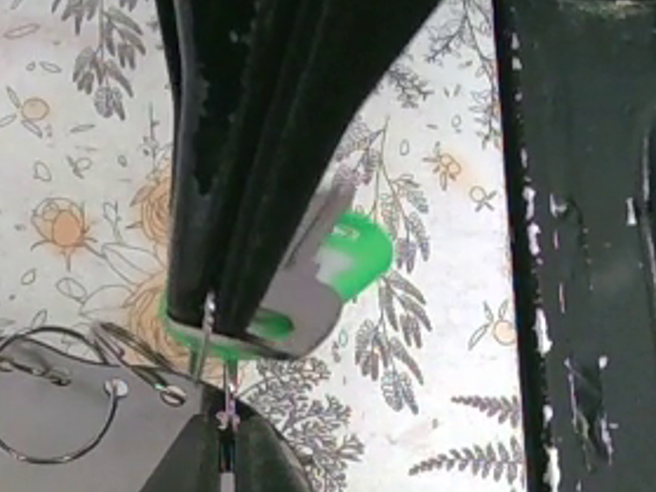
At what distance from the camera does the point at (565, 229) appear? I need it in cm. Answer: 32.5 centimeters
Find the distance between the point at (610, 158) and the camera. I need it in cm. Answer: 34.1 centimeters
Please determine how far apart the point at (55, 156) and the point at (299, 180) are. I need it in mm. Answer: 221 millimeters
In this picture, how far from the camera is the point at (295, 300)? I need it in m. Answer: 0.138 meters
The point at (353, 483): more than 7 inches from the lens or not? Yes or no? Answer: Yes
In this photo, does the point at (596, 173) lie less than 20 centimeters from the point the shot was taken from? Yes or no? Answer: No
